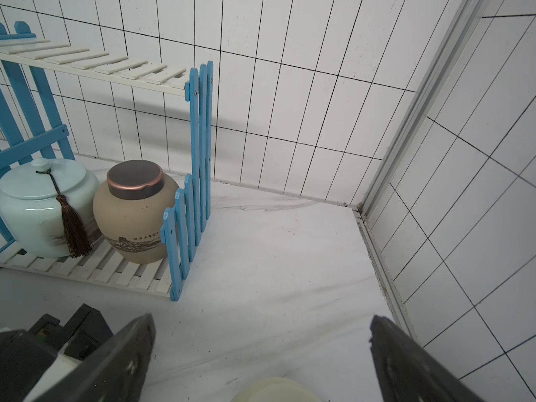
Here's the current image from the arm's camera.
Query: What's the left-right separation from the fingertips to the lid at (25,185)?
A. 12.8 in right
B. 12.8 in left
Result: B.
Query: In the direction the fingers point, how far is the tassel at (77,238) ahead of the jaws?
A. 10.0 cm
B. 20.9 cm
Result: B.
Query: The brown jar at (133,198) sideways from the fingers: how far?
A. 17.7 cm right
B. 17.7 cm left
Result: B.
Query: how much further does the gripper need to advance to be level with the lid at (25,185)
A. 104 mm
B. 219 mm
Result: B.
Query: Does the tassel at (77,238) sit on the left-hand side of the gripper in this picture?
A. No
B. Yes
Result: B.
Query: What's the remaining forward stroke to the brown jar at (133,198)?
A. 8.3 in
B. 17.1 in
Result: A.
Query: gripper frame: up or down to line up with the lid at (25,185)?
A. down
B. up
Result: A.
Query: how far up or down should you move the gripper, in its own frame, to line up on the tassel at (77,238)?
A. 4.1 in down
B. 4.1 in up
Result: A.
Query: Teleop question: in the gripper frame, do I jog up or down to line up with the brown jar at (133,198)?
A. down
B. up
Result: A.
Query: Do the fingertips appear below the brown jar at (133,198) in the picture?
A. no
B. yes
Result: B.
